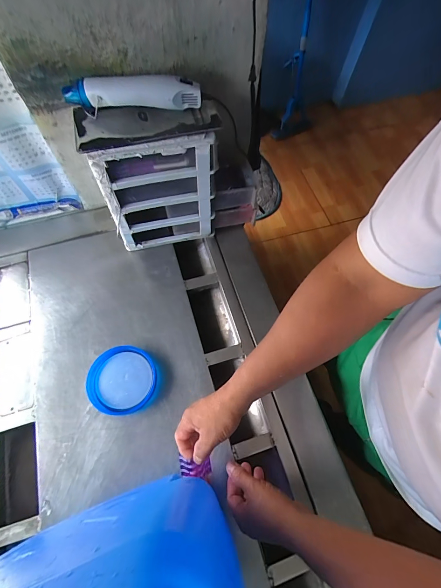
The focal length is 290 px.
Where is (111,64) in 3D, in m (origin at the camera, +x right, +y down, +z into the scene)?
(-0.181, -0.381, 0.479)

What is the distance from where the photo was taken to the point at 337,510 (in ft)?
1.61

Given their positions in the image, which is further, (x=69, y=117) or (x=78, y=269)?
(x=78, y=269)

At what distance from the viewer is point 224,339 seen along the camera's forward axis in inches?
24.98

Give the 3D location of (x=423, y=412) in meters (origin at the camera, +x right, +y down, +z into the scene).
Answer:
(0.185, 0.108, 0.264)

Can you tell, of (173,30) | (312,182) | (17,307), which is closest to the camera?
(173,30)

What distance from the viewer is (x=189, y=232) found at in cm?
67.5

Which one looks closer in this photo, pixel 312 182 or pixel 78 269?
pixel 78 269

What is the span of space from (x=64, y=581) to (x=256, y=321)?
0.49 m

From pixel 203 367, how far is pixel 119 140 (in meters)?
0.43

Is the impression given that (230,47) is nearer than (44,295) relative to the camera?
Yes

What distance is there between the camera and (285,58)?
126.1 cm

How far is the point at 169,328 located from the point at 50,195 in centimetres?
43.1

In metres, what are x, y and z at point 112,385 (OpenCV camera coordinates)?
(-0.203, 0.171, 0.542)

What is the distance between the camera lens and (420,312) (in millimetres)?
323

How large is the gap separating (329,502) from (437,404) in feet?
1.15

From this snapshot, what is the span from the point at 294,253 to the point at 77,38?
107.8 centimetres

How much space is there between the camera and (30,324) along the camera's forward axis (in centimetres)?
59.3

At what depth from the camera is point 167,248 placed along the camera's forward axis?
682 millimetres

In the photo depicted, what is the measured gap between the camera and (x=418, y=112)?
1.45 m

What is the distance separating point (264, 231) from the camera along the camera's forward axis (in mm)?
1388

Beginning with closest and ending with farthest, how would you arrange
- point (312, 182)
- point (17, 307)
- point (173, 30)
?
point (173, 30), point (17, 307), point (312, 182)

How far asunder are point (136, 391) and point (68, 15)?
59.7 centimetres
